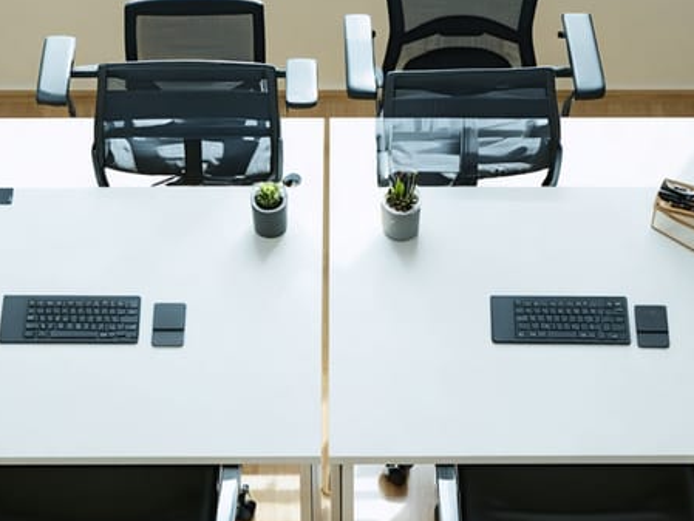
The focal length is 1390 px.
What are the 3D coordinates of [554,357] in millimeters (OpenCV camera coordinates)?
(465, 219, 3122)

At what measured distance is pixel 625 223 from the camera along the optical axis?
3.41 metres

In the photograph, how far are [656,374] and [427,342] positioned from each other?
0.51 meters

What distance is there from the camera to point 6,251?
3326 mm

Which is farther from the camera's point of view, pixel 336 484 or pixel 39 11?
pixel 39 11

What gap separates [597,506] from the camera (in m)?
3.10

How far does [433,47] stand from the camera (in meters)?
4.06

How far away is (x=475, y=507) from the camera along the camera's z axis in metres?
3.09

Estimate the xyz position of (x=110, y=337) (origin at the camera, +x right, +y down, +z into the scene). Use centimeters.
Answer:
(-54, 18, 314)

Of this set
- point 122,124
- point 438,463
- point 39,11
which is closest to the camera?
point 438,463

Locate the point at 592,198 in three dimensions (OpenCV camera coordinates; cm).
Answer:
(61, -15, 346)

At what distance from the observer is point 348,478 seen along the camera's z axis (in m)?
3.20

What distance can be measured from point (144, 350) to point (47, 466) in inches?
13.7

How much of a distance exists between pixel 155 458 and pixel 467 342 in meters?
0.74

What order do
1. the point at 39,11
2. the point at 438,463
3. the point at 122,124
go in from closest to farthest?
1. the point at 438,463
2. the point at 122,124
3. the point at 39,11

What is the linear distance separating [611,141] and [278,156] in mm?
877

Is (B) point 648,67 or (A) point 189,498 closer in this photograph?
(A) point 189,498

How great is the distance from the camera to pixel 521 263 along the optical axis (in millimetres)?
3316

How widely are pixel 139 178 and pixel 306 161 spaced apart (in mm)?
510

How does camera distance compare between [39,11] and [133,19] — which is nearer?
[133,19]

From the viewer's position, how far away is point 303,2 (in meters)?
4.58

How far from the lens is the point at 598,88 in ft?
12.5

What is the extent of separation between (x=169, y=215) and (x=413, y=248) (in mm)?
606
